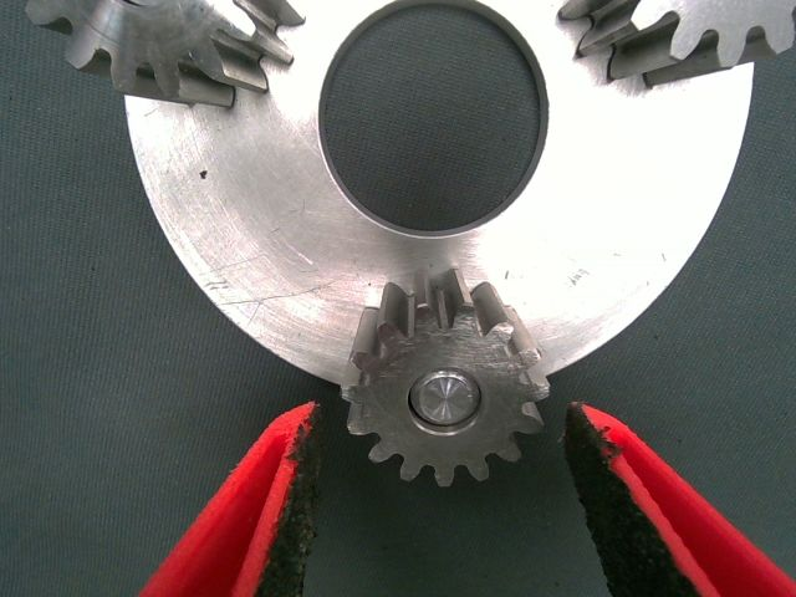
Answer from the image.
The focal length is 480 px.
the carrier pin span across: 1.4 cm
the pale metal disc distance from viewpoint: 11.4 cm
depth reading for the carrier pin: 9.5 cm
